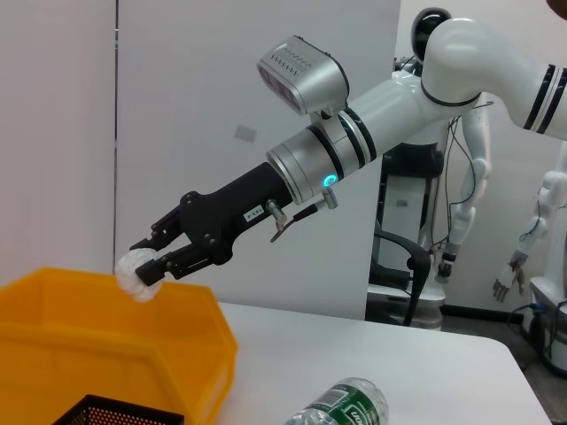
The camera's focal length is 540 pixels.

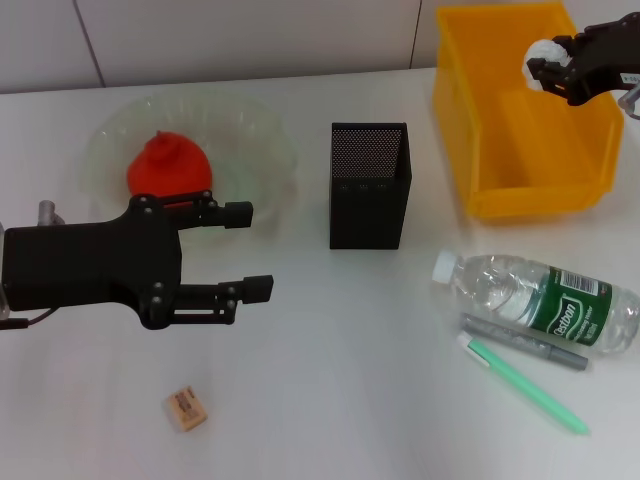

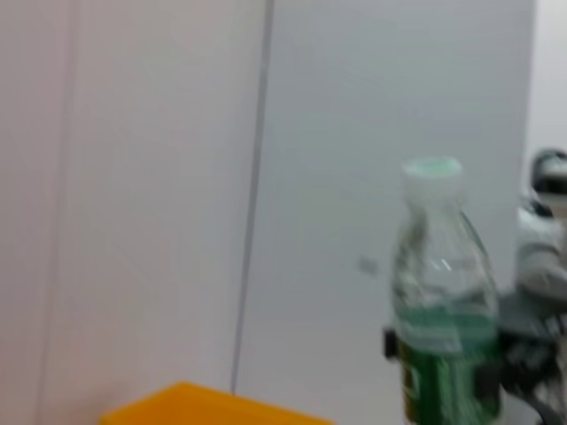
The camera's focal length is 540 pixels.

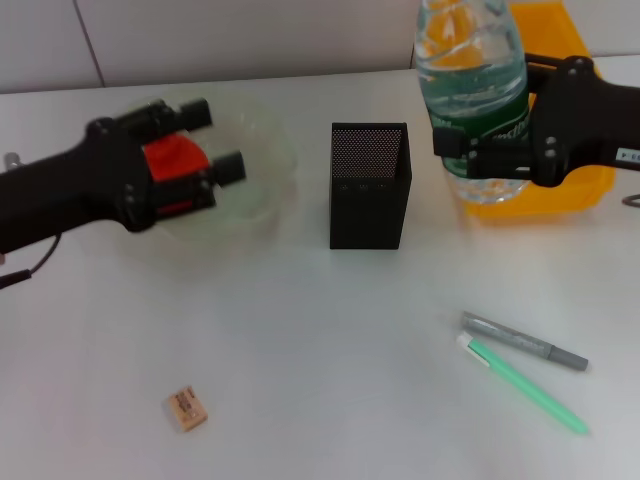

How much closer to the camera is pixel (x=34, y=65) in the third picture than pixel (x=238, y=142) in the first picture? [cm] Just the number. 31.3
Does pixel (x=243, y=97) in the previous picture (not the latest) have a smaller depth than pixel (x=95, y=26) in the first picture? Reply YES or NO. NO
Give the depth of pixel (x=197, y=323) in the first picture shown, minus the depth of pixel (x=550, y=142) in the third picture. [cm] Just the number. -188.9
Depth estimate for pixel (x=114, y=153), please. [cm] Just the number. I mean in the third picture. 58.6
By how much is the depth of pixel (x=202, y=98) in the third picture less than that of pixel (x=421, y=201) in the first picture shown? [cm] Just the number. 177.9
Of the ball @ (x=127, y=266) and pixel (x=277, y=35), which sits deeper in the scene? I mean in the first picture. pixel (x=277, y=35)
